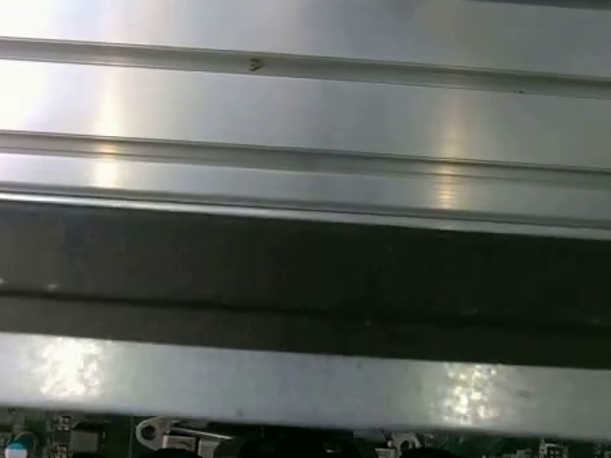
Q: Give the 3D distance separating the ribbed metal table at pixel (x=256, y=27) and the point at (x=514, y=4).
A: 11.5 cm
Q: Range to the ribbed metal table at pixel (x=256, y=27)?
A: 22.8 cm
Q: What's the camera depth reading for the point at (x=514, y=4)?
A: 24.2 cm
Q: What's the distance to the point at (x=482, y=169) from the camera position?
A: 23.8 cm
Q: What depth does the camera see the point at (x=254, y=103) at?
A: 22.8 cm
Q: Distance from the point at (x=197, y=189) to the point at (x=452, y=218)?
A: 11.0 cm
